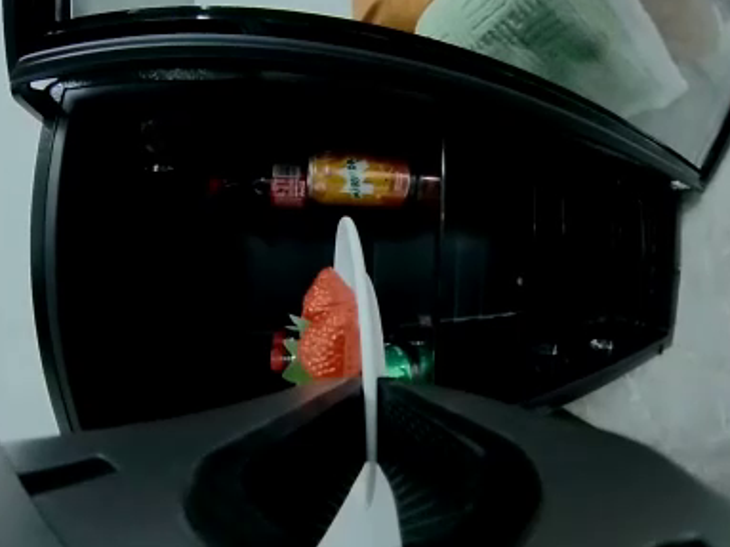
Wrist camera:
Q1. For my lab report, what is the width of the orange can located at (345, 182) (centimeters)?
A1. The true width of the orange can located at (345, 182) is 5.2 centimeters.

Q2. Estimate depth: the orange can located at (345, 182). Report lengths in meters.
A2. From the viewpoint of this photo, the orange can located at (345, 182) is 0.301 meters away.

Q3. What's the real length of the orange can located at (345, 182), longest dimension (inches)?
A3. A ruler laid along the orange can located at (345, 182) would read about 4.5 inches.

